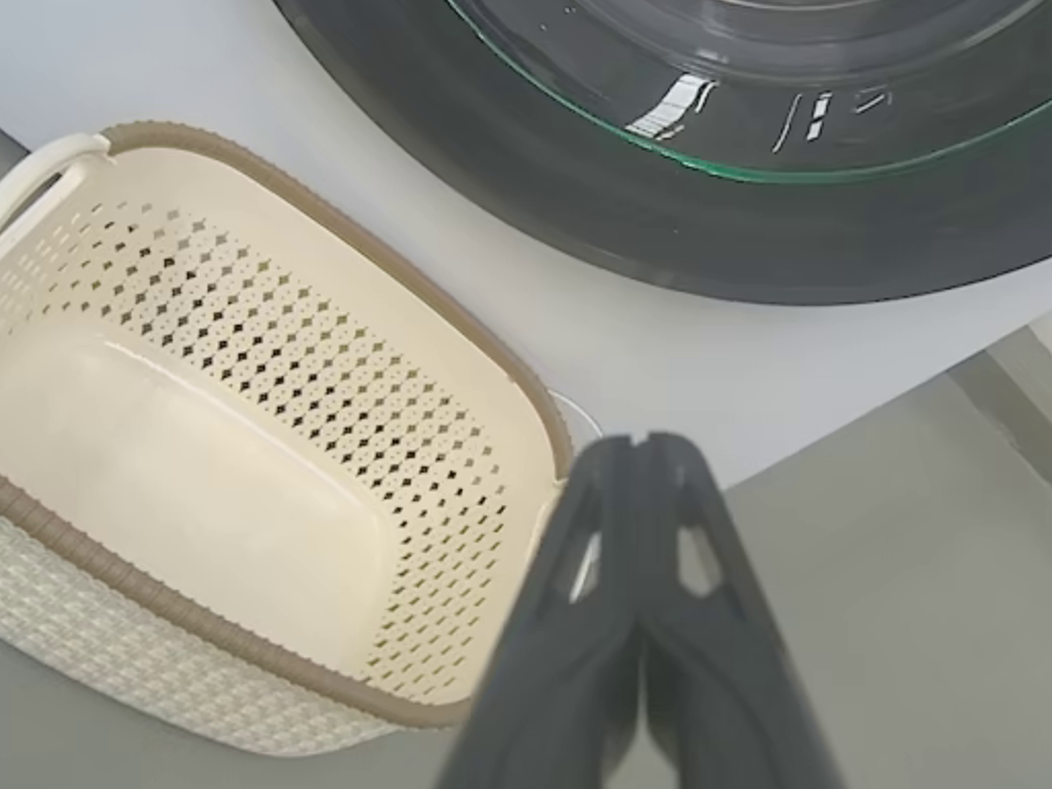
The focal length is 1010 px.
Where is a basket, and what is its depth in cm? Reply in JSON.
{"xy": [224, 455], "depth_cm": 52.7}
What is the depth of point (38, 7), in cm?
45.1
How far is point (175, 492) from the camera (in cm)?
49.6
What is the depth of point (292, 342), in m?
0.526
